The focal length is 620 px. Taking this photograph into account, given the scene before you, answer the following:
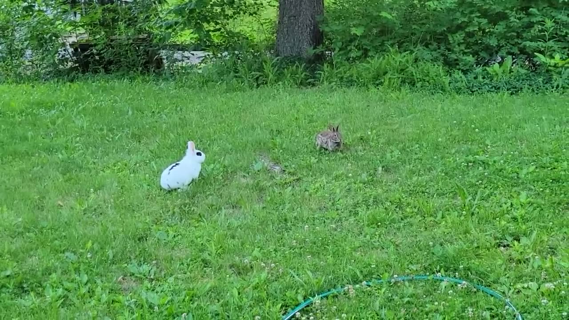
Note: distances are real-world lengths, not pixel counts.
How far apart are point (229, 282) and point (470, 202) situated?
1.78m

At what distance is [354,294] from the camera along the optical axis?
316cm

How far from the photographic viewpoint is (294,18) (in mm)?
8508

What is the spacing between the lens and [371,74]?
782 cm

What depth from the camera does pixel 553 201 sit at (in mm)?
4109

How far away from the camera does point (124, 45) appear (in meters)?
9.44

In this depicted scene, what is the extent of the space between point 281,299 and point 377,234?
0.91m

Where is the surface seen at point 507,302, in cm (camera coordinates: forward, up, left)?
(302, -69, -108)

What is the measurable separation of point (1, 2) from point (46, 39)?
1.05 meters

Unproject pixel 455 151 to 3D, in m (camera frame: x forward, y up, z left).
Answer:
(5.15, 0.07, -1.41)

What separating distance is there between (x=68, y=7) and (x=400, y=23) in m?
5.11

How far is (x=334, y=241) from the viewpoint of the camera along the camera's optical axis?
373 cm

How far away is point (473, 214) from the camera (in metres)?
3.99

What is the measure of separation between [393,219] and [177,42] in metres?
6.32

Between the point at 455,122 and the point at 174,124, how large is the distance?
2.76 meters

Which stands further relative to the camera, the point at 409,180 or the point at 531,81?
the point at 531,81

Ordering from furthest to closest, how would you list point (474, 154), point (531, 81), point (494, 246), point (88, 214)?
point (531, 81), point (474, 154), point (88, 214), point (494, 246)

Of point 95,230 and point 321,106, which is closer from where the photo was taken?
point 95,230

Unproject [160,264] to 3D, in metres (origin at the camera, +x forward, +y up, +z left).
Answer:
(3.55, -0.59, 0.70)

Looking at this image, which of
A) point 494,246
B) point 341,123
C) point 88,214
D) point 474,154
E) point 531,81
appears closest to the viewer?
point 494,246

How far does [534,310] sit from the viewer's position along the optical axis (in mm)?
2971

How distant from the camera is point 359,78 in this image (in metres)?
7.89

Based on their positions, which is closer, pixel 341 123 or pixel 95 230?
pixel 95 230
